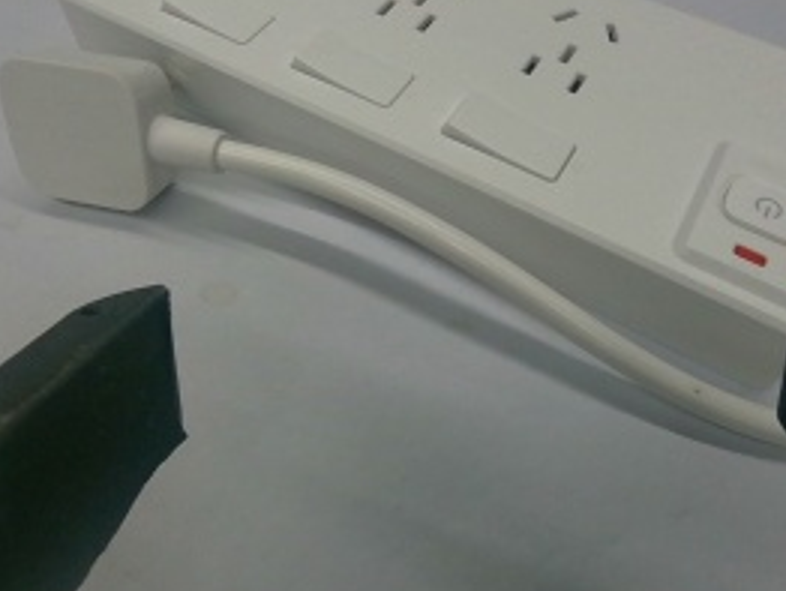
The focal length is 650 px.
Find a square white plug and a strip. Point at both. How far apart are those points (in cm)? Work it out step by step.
Square white plug: pixel (82, 127), depth ≈ 15.3 cm
Strip: pixel (487, 91), depth ≈ 16.2 cm
Difference in the image plane ≈ 9.7 cm
Depth difference = 16.2 − 15.3 = 0.9 cm
Distance = √(difference in the image plane² + depth difference²) = √(9.7² + 0.9²) = 9.7 cm
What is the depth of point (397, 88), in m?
0.161
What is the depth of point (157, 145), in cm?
15.5
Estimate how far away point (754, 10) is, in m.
0.222
